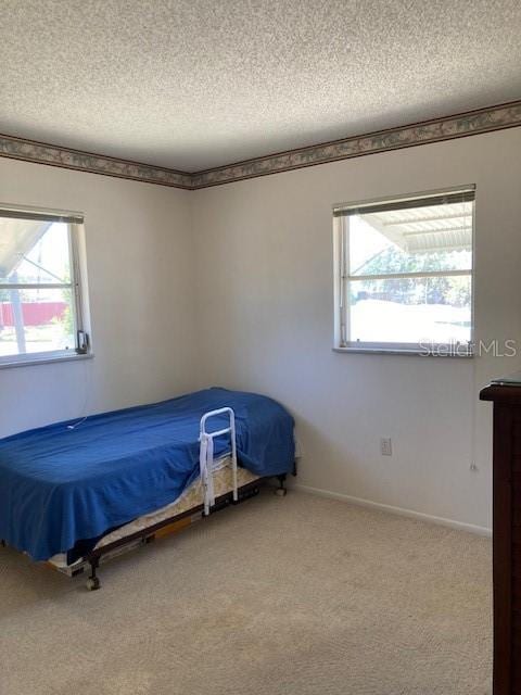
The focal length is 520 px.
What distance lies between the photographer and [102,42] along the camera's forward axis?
2.04 m

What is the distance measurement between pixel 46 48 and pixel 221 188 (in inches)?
82.9

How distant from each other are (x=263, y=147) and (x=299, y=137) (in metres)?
0.30

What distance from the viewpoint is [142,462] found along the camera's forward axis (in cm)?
281

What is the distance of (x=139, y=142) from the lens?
3367mm

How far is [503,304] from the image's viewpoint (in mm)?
2904

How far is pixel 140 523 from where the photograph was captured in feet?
9.29

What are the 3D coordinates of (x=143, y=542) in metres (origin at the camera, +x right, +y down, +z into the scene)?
(-0.66, 1.11, 2.96)

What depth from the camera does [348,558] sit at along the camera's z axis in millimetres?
2854

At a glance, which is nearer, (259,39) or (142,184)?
(259,39)

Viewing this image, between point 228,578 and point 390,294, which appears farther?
point 390,294

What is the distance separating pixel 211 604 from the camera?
2.46 m

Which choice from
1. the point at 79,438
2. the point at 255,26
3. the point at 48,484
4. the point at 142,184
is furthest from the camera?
the point at 142,184

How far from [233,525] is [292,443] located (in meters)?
0.76

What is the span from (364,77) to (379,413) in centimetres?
200

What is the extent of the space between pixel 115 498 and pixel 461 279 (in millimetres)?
2319

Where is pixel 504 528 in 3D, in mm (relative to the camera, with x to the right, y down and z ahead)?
(576, 427, 1229)

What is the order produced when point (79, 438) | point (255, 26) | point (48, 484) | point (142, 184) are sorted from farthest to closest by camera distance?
point (142, 184)
point (79, 438)
point (48, 484)
point (255, 26)

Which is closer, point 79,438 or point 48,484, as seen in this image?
point 48,484

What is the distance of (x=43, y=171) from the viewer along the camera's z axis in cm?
333

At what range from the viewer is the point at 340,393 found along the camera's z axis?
3.62 metres

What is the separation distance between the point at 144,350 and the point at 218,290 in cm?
77

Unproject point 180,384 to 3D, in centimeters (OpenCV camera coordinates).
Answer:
(-66, 31, 430)
